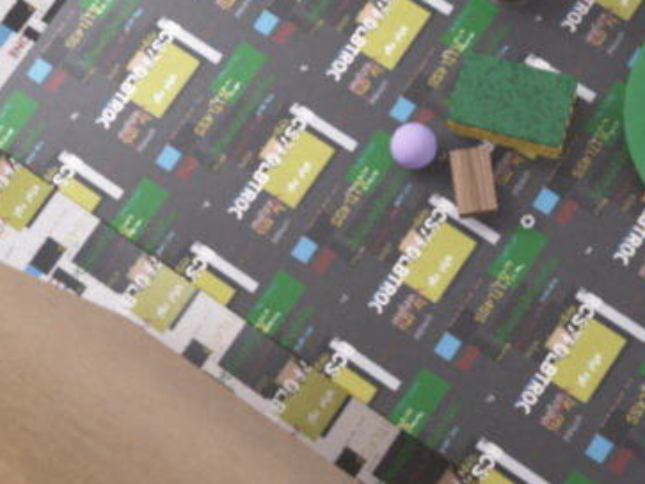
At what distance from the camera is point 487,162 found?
3.562 feet

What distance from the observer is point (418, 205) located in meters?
1.111

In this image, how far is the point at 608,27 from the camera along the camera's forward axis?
111.5 centimetres

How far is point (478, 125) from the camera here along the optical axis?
1.075 metres

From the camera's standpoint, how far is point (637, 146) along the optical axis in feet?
3.526
